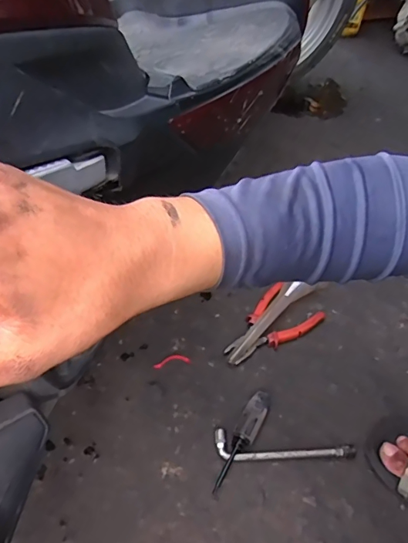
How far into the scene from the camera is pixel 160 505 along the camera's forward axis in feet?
1.947

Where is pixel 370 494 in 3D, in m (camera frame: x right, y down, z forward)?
(0.223, 0.298, 0.615)

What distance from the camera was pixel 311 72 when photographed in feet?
4.152

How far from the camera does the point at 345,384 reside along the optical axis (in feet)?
2.363

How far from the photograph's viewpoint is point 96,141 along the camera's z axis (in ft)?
1.019

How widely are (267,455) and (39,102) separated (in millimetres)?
538

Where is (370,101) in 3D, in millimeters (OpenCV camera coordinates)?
(474, -484, 1292)

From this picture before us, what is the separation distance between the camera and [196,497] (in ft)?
1.973

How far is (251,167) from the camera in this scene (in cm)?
109.8

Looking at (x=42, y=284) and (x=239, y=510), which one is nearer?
(x=42, y=284)

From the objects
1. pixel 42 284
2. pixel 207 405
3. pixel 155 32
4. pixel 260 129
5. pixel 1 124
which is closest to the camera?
pixel 42 284

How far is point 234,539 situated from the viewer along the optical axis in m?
0.571

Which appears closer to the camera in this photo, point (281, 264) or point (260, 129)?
point (281, 264)

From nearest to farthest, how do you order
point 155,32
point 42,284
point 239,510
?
point 42,284, point 239,510, point 155,32

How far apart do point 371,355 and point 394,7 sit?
136.8cm

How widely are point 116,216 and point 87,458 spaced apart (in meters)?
0.511

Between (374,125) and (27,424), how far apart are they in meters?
1.188

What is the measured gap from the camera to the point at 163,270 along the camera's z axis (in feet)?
0.695

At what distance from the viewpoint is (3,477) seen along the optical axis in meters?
0.315

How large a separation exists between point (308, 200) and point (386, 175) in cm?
6.4

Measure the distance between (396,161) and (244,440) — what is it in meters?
0.466

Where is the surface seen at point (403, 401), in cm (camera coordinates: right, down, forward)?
(30.7, 20.0, 70.5)

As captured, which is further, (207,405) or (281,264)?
(207,405)
